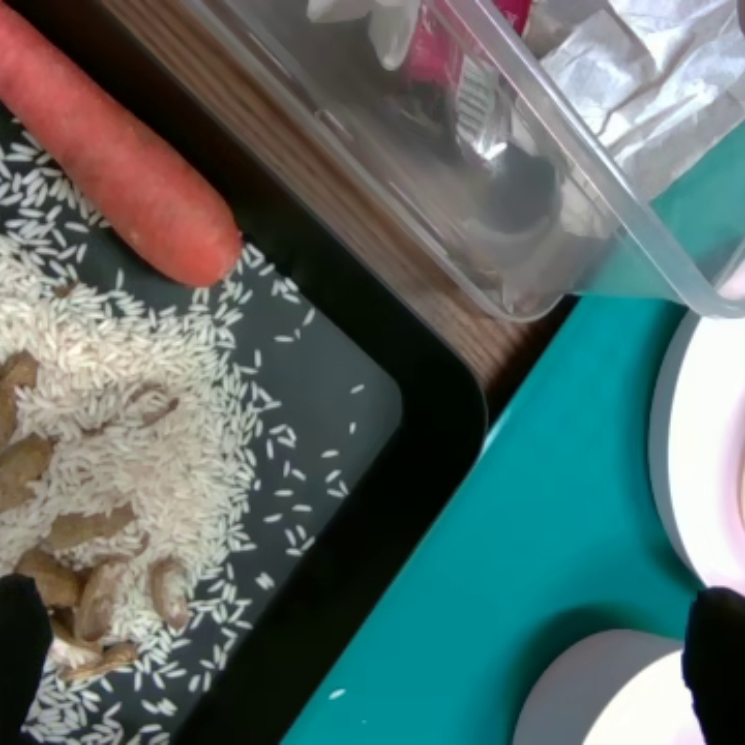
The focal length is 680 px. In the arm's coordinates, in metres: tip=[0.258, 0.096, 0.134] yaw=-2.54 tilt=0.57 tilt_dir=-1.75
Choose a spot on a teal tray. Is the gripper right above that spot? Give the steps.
Teal tray: pixel (543, 568)
Going straight down, the gripper lands at: (191, 453)
Gap right in the image ≈ 0.148 m
Gap up in the image ≈ -0.059 m
Image right, in the arm's axes = (cos(yaw), sin(yaw)) = (cos(-2.54), sin(-2.54)) = (-0.824, -0.566)
Image up, in the arm's axes = (-sin(yaw), cos(yaw)) = (0.566, -0.824)
Move = gap right · image right + gap up · image up = 0.148 · (-0.824, -0.566) + (-0.059) · (0.566, -0.824) = (-0.155, -0.035) m
Target = tip + move = (0.258, 0.096) + (-0.155, -0.035) = (0.103, 0.061) m
Distance to move = √((-0.155)² + (-0.035)²) = 0.159 m
Lined up (within 0.02 m)? 0.159 ≥ 0.02, so no
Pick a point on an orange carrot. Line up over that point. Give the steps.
Orange carrot: pixel (166, 210)
Going straight down, the gripper lands at: (191, 453)
Gap right in the image ≈ -0.010 m
Gap up in the image ≈ 0.074 m
Image right, in the arm's axes = (cos(yaw), sin(yaw)) = (cos(-2.54), sin(-2.54)) = (-0.824, -0.566)
Image up, in the arm's axes = (-sin(yaw), cos(yaw)) = (0.566, -0.824)
Move = gap right · image right + gap up · image up = -0.010 · (-0.824, -0.566) + 0.074 · (0.566, -0.824) = (0.050, -0.055) m
Target = tip + move = (0.258, 0.096) + (0.050, -0.055) = (0.308, 0.041) m
Distance to move = √(0.050² + (-0.055)²) = 0.074 m
Lined up before the move (within 0.02 m)? 0.074 ≥ 0.02, so no
